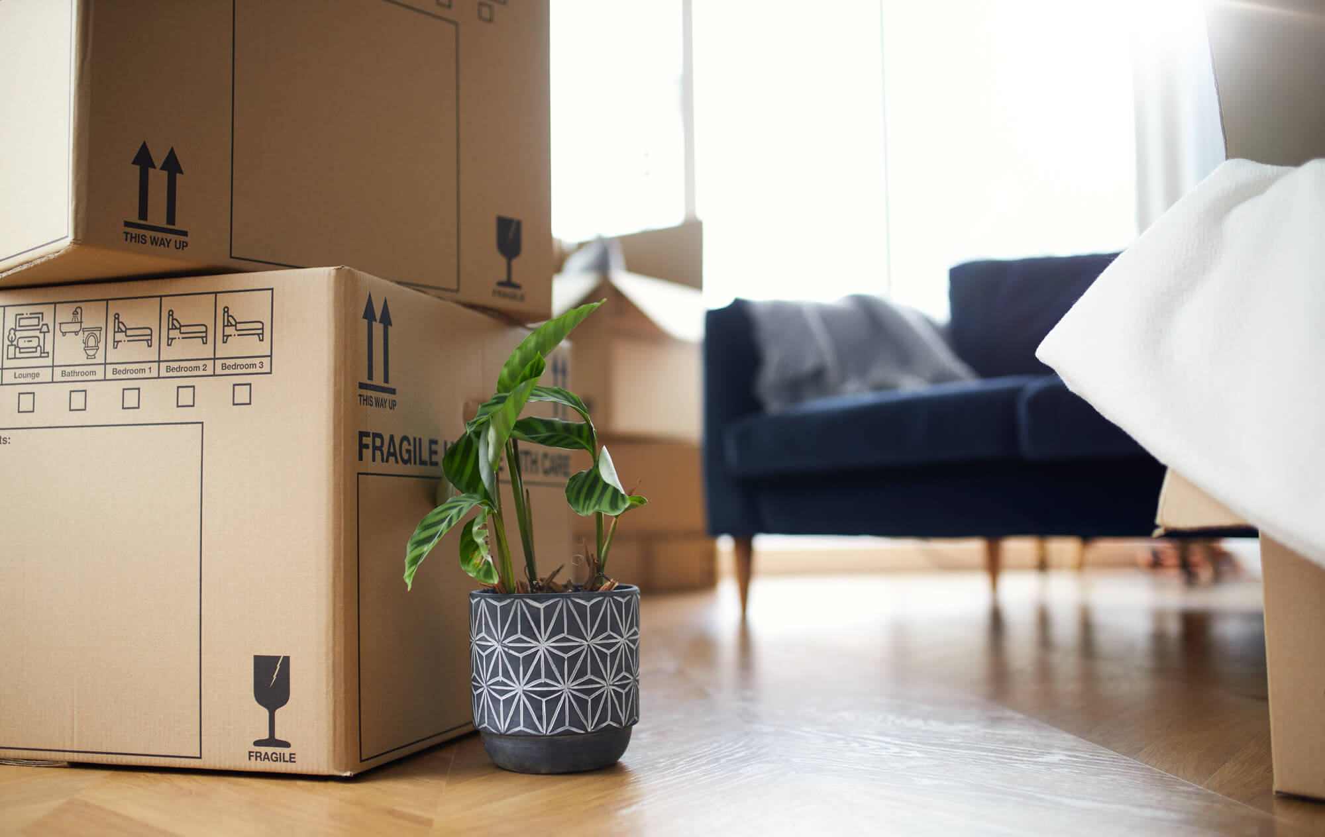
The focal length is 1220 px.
(1) how wide is the cardboard box @ 637,352, more than 2 ft?
Solution: No.
(2) What is the direct line distance between the grey throw blanket @ 845,349 and the cardboard box @ 637,352?
Solution: About 2.2 ft.
(3) Compare the depth of the sofa cushion @ 881,429 and the grey throw blanket @ 845,349; which is closer to the camera?
Solution: The sofa cushion.
